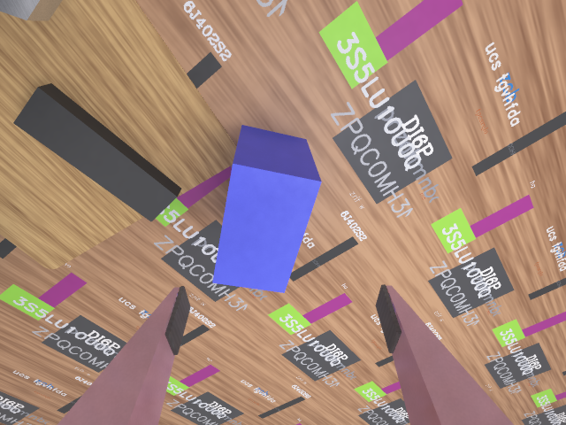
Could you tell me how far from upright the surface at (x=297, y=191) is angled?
90 deg.
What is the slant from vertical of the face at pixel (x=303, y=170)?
0 deg.
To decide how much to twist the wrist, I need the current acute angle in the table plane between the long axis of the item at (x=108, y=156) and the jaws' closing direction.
48 deg.
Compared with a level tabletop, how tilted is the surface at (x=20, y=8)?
0 deg.
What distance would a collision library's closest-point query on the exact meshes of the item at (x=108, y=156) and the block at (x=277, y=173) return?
38 mm.
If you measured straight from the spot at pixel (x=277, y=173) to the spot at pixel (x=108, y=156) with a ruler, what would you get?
132 mm.
